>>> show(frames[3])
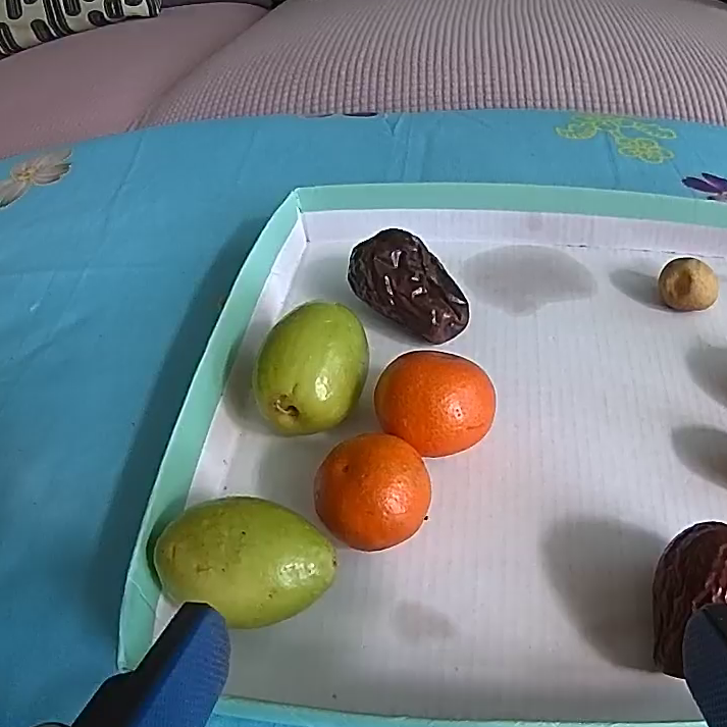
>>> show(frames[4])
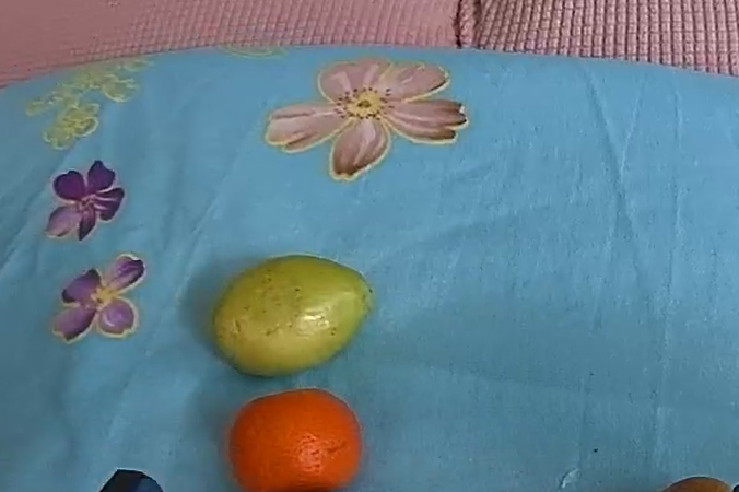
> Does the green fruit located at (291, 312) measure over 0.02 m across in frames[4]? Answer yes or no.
yes
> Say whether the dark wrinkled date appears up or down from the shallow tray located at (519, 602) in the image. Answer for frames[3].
up
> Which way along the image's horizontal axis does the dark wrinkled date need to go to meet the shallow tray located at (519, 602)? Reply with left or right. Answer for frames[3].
right
